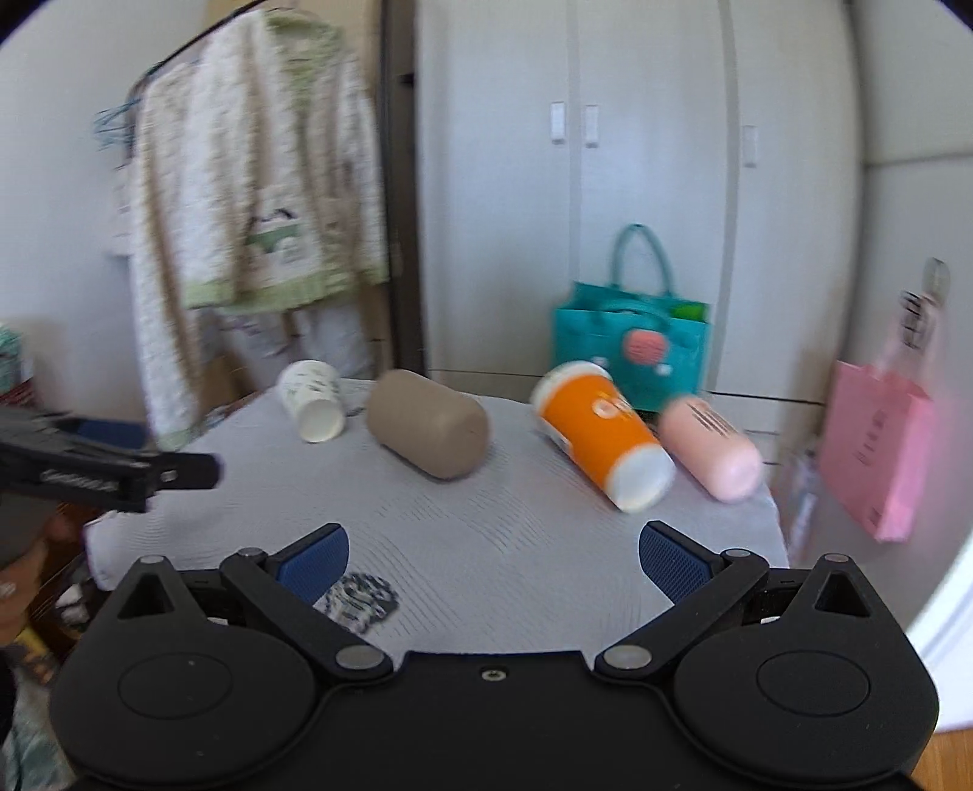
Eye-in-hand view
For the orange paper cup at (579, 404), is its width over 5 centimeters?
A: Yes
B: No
A

